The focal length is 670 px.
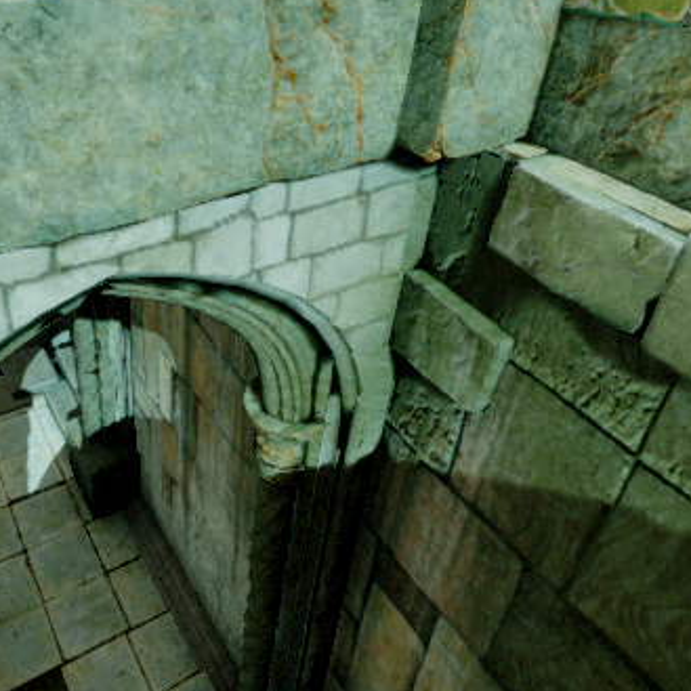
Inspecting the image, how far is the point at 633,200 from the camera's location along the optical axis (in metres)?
2.57

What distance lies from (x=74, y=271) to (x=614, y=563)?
2.49 metres

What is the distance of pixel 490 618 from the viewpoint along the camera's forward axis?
3.98 m

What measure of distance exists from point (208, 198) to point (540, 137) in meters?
1.45

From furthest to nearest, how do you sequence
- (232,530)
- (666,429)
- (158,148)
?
(232,530) > (666,429) > (158,148)

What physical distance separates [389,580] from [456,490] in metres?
1.17

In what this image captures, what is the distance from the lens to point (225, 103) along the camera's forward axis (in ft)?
6.84

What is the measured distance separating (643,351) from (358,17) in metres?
1.53

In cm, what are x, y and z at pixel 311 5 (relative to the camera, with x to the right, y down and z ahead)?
(-11, -113, 209)

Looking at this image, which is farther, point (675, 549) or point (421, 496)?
point (421, 496)

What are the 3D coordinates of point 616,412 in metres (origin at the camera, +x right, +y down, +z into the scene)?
(1.01, 0.22, 2.90)

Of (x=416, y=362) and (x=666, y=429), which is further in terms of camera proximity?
(x=416, y=362)

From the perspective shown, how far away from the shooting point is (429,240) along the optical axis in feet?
11.0

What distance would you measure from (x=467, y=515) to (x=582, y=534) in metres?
0.70

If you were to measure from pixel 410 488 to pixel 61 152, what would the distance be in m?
2.96

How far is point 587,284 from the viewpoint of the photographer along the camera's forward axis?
2674mm

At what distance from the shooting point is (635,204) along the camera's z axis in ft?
8.35

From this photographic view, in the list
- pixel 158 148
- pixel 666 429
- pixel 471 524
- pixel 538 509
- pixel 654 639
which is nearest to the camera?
pixel 158 148

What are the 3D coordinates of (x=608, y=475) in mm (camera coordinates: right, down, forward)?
(1014, 483, 3040)

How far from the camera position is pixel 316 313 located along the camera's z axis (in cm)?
322

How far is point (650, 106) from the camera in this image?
249 centimetres

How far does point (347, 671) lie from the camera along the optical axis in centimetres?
564

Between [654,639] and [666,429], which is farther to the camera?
[654,639]
